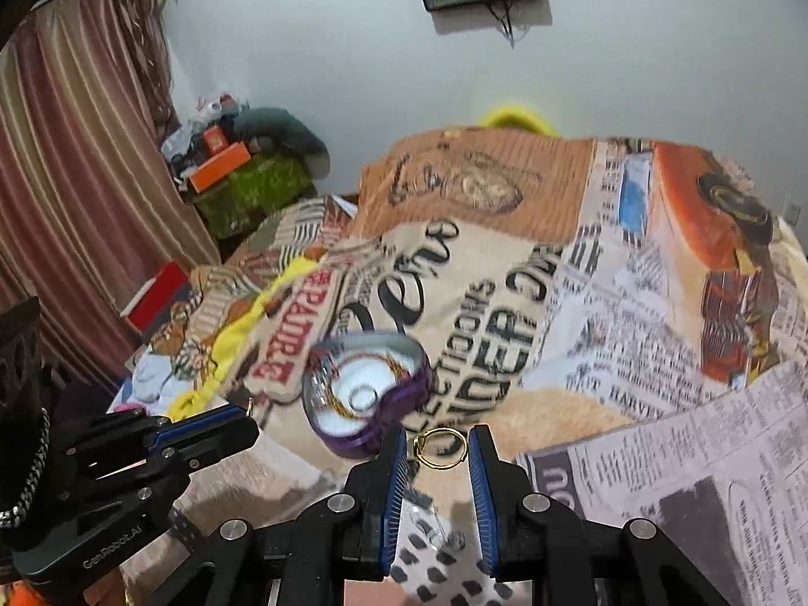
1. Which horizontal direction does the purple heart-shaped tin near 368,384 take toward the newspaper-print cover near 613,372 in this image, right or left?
Right
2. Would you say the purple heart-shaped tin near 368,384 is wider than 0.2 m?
No
